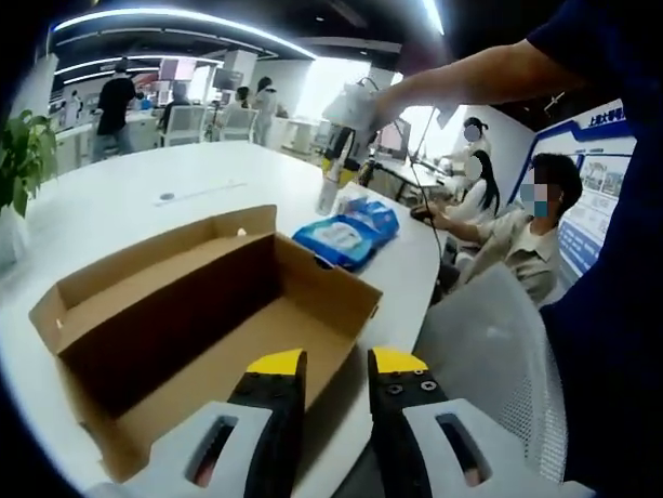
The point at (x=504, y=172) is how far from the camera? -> approximately 3.46 m
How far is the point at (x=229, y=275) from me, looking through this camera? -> approximately 0.23 m
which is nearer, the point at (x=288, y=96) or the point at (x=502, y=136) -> the point at (x=502, y=136)
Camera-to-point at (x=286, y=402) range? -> approximately 0.06 m
